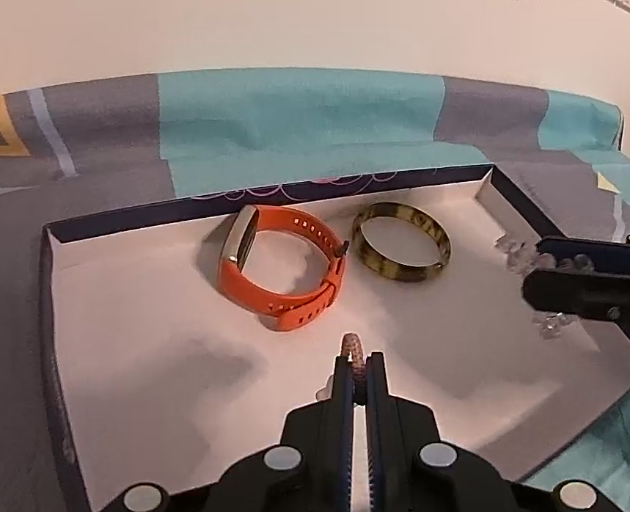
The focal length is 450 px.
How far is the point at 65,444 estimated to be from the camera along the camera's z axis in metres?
0.131

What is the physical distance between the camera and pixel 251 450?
0.553 ft

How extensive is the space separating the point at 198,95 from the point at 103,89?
69mm

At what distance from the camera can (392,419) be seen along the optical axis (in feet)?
0.296

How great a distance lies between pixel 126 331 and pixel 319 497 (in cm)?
14.9

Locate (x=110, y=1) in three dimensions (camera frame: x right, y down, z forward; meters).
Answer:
(-0.138, -0.165, 0.240)

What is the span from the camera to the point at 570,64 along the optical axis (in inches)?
17.73

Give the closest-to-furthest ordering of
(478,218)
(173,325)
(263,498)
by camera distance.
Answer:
(263,498)
(173,325)
(478,218)

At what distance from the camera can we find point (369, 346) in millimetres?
214

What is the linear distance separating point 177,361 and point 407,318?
0.118 m

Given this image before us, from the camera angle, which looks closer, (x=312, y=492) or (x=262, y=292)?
(x=312, y=492)

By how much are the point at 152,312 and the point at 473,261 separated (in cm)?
19.3

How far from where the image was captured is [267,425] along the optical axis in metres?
0.177

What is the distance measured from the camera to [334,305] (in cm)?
22.9

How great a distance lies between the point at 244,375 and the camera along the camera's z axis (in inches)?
7.54

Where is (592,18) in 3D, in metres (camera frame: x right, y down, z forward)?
(0.326, -0.287, 0.409)

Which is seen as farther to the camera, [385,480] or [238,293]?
[238,293]
